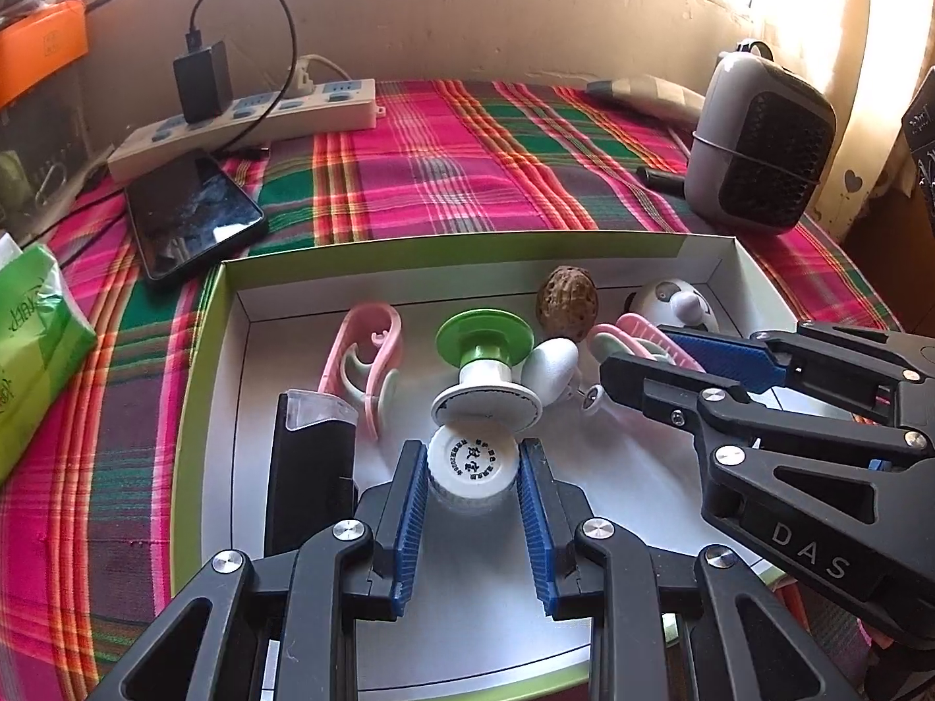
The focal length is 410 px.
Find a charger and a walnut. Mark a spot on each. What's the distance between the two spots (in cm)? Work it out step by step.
Charger: at (202, 83), depth ≈ 22.3 cm
Walnut: at (567, 301), depth ≈ 14.5 cm
Gap across the image ≈ 32.1 cm
Depth gap = 22.3 − 14.5 = 7.8 cm
Total distance = √(gap across the image² + depth gap²) = √(32.1² + 7.8²) = 33.0 cm
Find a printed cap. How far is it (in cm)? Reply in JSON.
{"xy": [470, 466], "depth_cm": 11.2}
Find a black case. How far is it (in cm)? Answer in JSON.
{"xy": [310, 481], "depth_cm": 9.2}
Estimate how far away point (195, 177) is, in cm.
21.6
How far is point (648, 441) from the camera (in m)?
0.142
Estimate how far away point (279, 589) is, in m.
0.062
